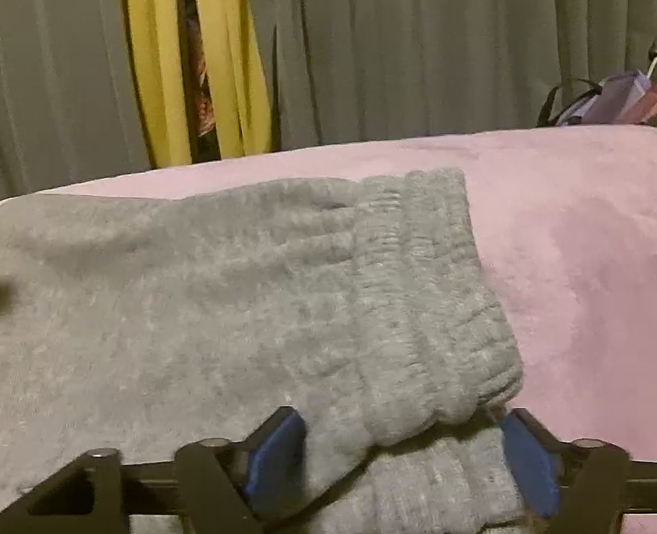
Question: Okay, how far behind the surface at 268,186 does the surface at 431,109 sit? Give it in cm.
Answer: 93.5 cm

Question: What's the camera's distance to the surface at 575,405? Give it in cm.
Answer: 21.2 cm

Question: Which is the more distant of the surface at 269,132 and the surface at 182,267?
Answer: the surface at 269,132

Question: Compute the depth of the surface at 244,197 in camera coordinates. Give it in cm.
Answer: 26.6 cm

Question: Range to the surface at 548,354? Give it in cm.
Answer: 24.4 cm

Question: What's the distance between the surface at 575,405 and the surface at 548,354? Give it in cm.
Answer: 3.8 cm

